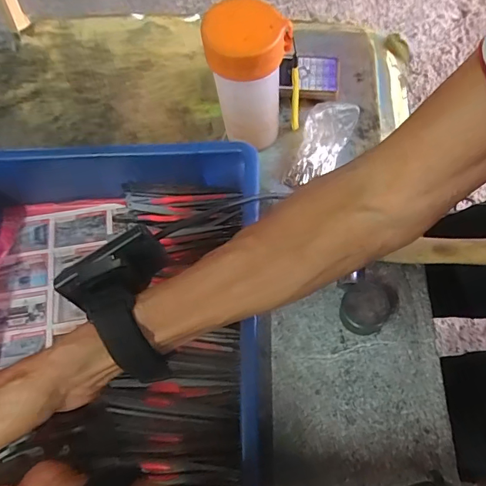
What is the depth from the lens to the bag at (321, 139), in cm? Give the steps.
Edges: (333, 101), (303, 185)
Real span across the view: about 9.9 cm
Apparent span = sqrt((333 - 303)^2 + (185 - 101)^2) = 89 px
Focal length: about 420 px
Depth = focal length * real span / apparent span = 420 * 9.9 / 89 = 46.7 cm
